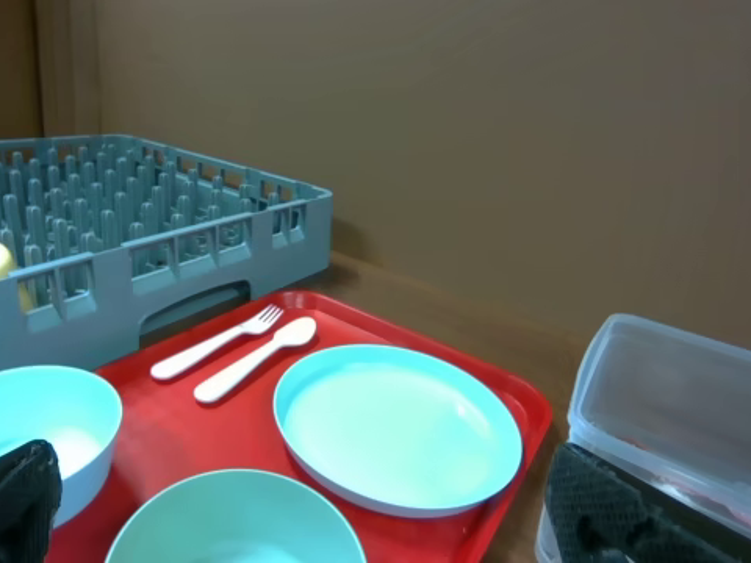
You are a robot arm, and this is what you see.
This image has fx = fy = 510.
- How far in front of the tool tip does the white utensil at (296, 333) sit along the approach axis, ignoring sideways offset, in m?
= 0.357
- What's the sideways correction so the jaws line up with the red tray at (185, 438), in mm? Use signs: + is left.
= 86
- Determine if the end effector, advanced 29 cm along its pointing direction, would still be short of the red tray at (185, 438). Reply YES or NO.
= NO.
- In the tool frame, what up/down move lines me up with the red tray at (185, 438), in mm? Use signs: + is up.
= -184
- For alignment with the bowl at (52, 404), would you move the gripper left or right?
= left
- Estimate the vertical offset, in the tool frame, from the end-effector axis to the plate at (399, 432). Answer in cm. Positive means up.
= -19.5
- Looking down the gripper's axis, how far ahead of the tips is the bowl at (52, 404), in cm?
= 20.5
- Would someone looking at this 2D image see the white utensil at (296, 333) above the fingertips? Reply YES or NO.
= YES.
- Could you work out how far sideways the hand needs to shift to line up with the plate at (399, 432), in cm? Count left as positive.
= -7.2
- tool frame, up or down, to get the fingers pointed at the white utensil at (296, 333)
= down
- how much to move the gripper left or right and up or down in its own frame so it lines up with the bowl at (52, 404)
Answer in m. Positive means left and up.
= 0.173, -0.149
